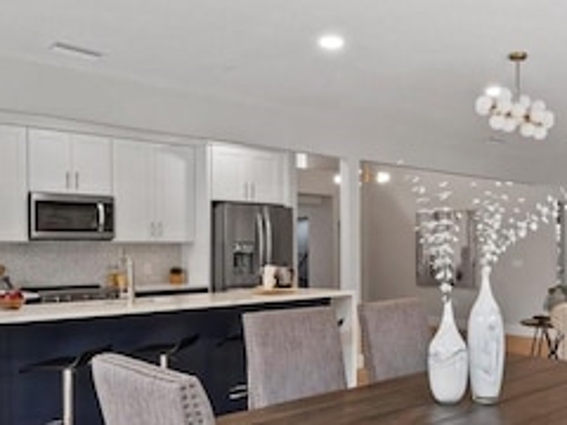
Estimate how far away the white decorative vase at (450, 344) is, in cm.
216.4
